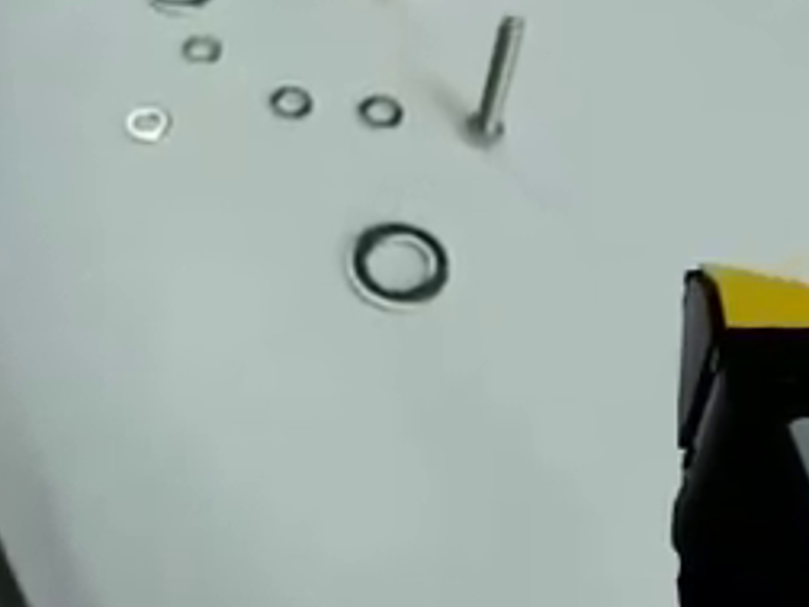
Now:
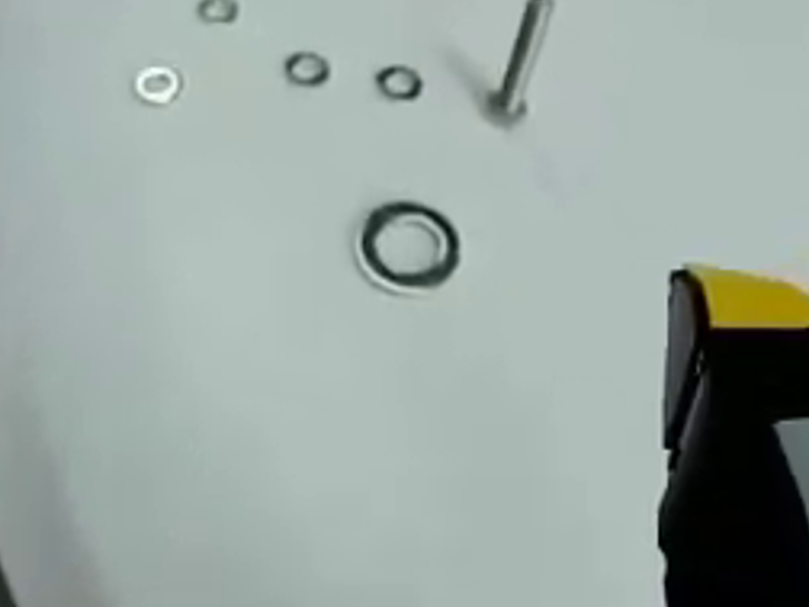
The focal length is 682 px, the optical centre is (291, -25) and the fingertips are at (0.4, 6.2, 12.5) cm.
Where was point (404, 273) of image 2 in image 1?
[395, 290]
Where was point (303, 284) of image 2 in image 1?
[292, 309]
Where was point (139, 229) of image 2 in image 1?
[134, 262]
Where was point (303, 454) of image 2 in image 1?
[304, 468]
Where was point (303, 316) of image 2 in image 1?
[298, 336]
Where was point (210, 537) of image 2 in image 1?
[214, 553]
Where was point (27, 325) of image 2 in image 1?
[20, 363]
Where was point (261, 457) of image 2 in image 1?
[262, 473]
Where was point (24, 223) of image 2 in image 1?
[15, 266]
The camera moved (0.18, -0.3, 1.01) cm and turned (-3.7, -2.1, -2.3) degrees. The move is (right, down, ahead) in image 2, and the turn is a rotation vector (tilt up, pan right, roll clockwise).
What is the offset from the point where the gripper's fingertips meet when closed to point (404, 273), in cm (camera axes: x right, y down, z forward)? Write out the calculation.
Match in image 1: (395, 290)
Lens distortion: too large to triangulate
Depth ≈ 20.6 cm
Right of the camera ≈ 3.7 cm
Down from the camera ≈ 9.7 cm
Offset = (right, down, depth) - fingertips = (3.7, 9.7, 20.6) - (0.4, 6.2, 12.5) = (3.3, 3.5, 8.1) cm
Between the fingers? no
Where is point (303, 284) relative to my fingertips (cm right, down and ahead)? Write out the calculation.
Match in image 1: (292, 309)
Lens distortion: too large to triangulate
Depth ≈ 20.4 cm
Right of the camera ≈ 0.4 cm
Down from the camera ≈ 9.9 cm
Offset = (right, down, depth) - fingertips = (0.4, 9.9, 20.4) - (0.4, 6.2, 12.5) = (0.0, 3.7, 7.9) cm
Between the fingers? no
